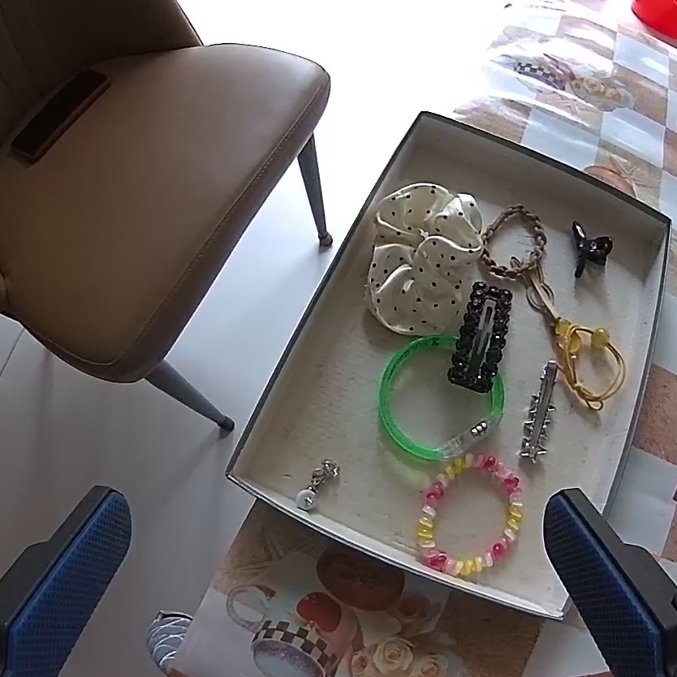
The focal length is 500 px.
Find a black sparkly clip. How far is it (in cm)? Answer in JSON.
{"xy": [482, 334], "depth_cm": 30.1}
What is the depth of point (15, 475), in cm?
87.3
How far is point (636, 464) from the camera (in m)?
0.288
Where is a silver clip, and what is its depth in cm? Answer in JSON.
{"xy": [539, 415], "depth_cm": 29.2}
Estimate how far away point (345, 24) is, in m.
1.248
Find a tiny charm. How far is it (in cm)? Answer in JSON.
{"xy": [318, 478], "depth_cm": 29.3}
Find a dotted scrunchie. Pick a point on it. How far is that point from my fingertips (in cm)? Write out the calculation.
Where the fingertips would meet: pixel (335, 478), depth ~ 13.1 cm
Dotted scrunchie: pixel (421, 269), depth ~ 29.6 cm
Forward = object depth - fingertip depth = 29.6 - 13.1 = 16.5 cm
Right of the fingertips ~ 5.1 cm
Down from the fingertips ~ -8.2 cm
Distance = sqrt(forward**2 + right**2 + down**2) = sqrt(16.5**2 + 5.1**2 + (-8.2)**2) = 19.1 cm
